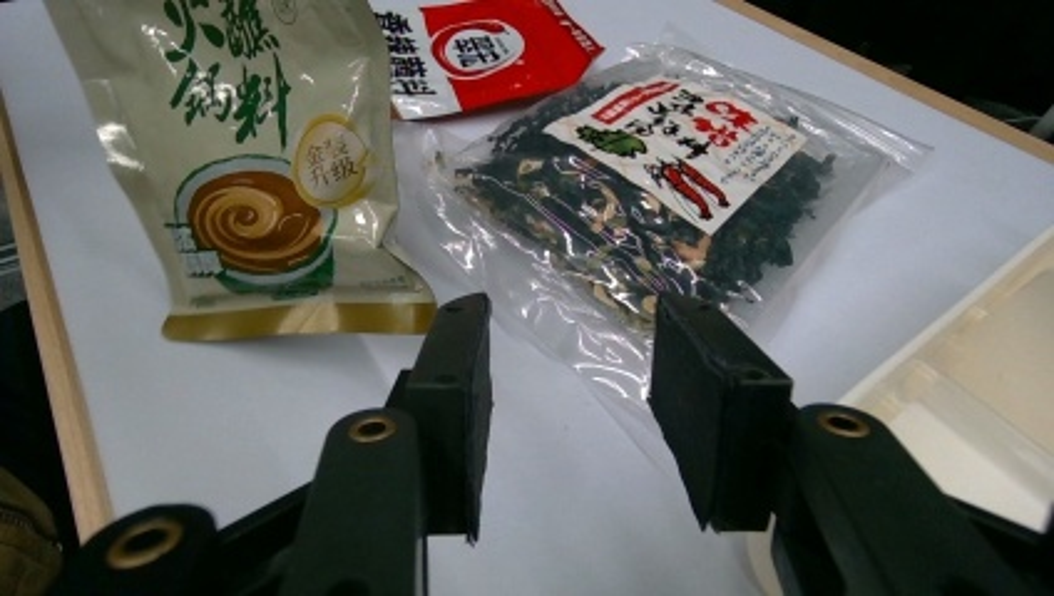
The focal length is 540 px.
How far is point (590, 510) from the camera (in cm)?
18.4
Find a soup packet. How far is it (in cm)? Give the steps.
Pixel: (267, 160)
Edges: (123, 187), (392, 137)
Apparent span = sqrt((392 - 123)**2 + (187 - 137)**2) = 274 px
Physical span ~ 9.0 cm
Depth = focal length * physical span / apparent span = 540 * 9.0 / 274 = 17.7 cm
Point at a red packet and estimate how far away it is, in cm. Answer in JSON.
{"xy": [490, 43], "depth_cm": 37.4}
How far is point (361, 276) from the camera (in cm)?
19.0
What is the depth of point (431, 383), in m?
0.075
